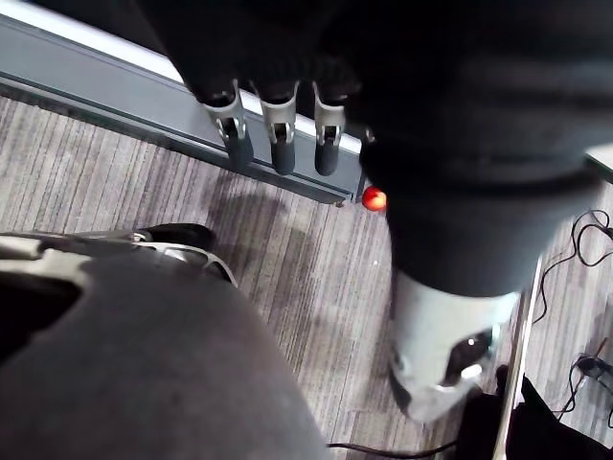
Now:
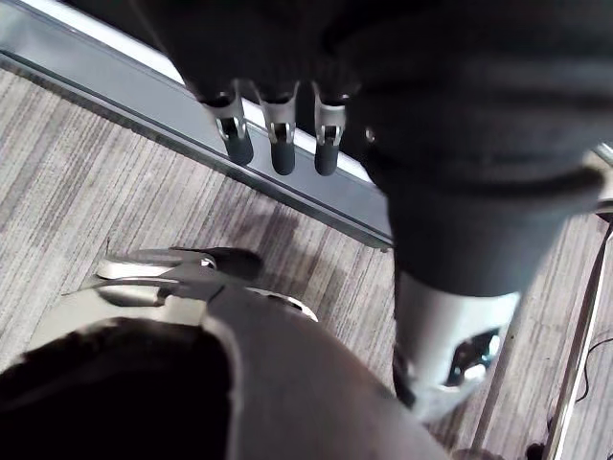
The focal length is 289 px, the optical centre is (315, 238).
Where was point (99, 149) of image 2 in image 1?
[5, 134]
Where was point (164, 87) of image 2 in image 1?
[56, 48]
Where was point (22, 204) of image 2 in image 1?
out of view
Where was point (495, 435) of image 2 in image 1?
hidden
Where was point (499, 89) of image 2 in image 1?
on the gripper
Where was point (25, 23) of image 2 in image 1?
out of view
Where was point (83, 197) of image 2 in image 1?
out of view
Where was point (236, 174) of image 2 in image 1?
[166, 143]
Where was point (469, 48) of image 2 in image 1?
on the gripper
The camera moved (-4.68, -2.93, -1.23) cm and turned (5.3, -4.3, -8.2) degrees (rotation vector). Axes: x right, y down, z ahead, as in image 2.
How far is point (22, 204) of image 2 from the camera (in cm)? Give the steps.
Same point in image 1: out of view, so can't triangulate
Depth ≈ 49.6 cm
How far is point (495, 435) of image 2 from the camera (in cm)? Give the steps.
Same point in image 1: hidden, so can't triangulate
Depth ≈ 69.0 cm
